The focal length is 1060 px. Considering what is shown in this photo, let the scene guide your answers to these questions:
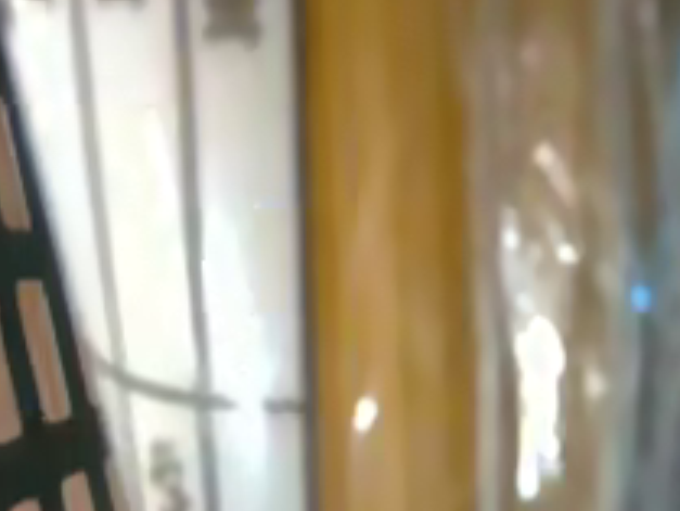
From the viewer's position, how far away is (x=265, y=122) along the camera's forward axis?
68mm

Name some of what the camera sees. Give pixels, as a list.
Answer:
- glossy packet [398,170]

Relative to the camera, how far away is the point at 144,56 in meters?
0.067

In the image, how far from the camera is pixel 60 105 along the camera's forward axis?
0.227ft

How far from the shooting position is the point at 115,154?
0.228ft

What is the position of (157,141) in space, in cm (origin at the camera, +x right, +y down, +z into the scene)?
(-1.1, -0.7, 6.9)

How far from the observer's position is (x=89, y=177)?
2.78 inches

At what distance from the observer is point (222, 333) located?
0.073m

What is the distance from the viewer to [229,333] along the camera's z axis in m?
0.073

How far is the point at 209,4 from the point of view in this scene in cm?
6.5
